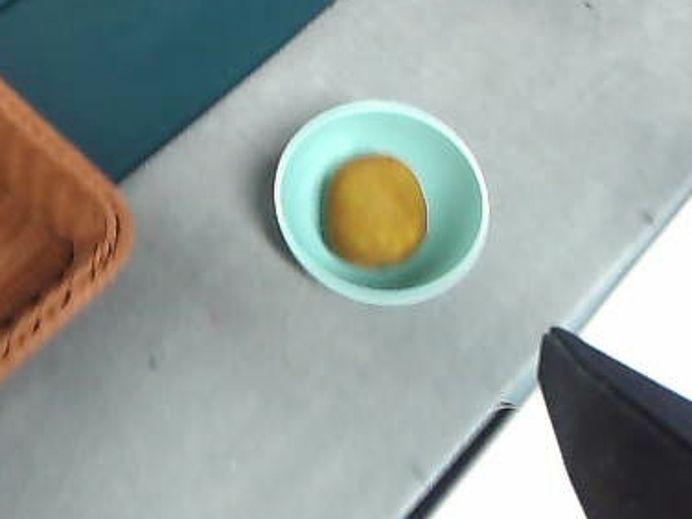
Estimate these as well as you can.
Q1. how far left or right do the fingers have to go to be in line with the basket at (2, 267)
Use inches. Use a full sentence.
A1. To be in line with the basket at (2, 267), the fingertips should slide 5.4 inches to the left.

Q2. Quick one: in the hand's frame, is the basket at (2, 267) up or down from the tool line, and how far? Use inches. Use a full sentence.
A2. The gripper's vertical error to the basket at (2, 267), expressed in its own frame, is 6.5 inches down.

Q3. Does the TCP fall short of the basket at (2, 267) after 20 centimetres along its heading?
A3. yes

